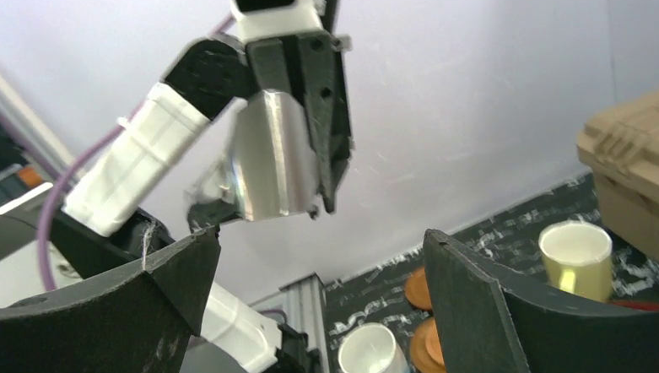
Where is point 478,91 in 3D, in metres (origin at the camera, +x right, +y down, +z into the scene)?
(0.291, -0.185, 0.707)

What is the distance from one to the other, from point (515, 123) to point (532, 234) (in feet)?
0.752

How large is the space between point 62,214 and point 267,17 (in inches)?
11.43

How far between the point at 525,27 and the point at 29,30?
84.6 centimetres

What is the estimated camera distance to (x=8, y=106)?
626 mm

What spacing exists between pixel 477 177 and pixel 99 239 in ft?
2.277

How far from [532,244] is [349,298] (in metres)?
0.364

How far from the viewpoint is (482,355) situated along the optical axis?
0.090 m

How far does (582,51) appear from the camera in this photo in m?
0.696

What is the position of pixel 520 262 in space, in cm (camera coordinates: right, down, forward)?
(33.8, 13.4, 63.4)

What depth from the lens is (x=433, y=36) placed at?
2.157 feet

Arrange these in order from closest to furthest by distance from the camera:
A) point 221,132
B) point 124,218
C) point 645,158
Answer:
1. point 124,218
2. point 645,158
3. point 221,132

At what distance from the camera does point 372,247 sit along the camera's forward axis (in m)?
0.835

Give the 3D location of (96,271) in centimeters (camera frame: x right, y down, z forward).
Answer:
(-24.6, 9.0, 38.7)

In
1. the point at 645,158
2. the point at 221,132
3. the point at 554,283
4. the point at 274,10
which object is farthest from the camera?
the point at 221,132

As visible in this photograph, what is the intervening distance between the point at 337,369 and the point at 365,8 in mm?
618

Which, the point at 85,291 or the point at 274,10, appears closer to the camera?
the point at 85,291

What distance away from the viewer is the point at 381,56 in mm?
664

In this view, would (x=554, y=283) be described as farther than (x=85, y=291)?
Yes

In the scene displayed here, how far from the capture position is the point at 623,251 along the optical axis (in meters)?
0.565

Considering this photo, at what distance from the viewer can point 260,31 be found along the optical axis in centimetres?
25.2

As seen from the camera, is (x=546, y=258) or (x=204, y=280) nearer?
(x=204, y=280)

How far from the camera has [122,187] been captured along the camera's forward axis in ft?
1.205
